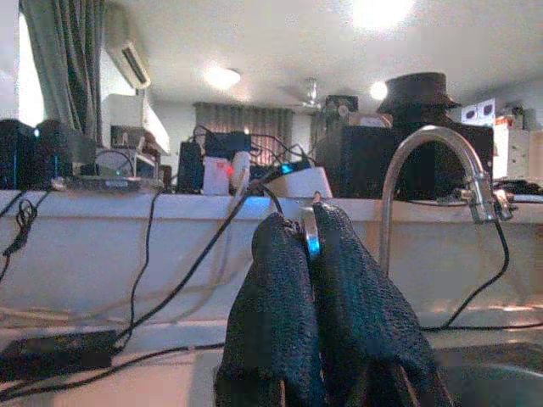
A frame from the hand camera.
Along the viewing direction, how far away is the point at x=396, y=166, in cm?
About 49.4 cm
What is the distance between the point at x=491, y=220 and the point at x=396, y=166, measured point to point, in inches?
About 6.7 in
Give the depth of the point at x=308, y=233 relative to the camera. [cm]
About 8.2 cm
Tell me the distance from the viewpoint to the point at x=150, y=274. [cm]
About 49.4 cm
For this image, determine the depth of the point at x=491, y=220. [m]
About 0.345 m
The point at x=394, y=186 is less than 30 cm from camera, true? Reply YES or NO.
NO
